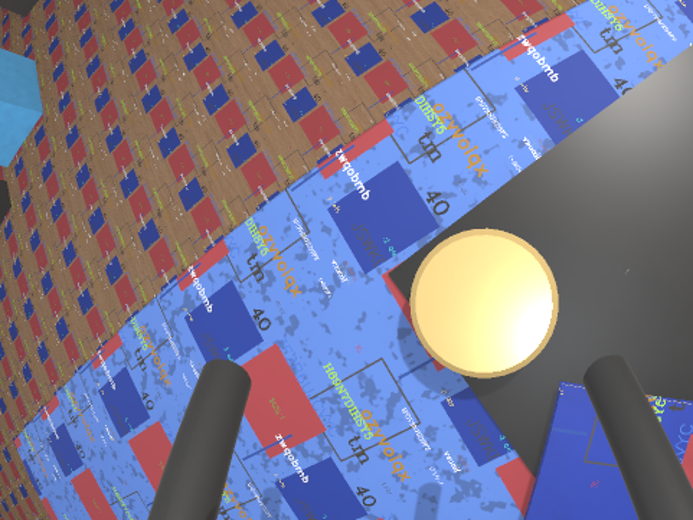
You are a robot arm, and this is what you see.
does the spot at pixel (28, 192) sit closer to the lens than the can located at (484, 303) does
no
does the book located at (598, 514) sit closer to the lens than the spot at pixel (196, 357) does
yes
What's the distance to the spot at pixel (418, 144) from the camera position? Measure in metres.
0.289m
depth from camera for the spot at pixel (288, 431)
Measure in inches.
12.5in
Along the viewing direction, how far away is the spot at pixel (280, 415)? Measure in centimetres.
31.9cm
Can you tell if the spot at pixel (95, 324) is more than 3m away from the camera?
no
